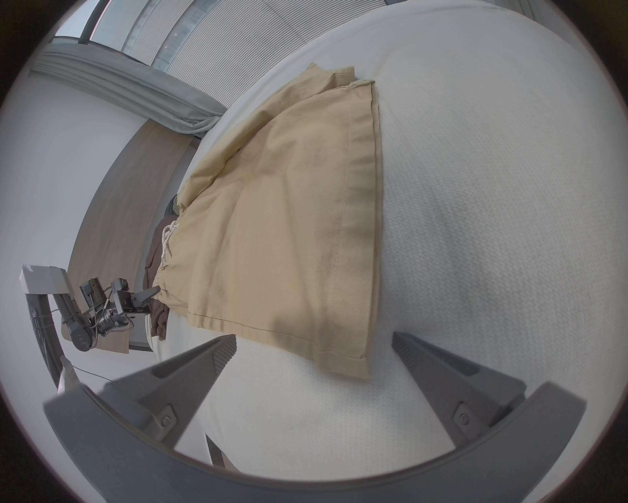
From the lens, the spot at <421, 227> is about 7.6 cm away.
The spot at <438, 152> appears at a camera distance of 7.7 cm.
Measured from the camera, the spot at <425, 250> is 7.2 cm away.
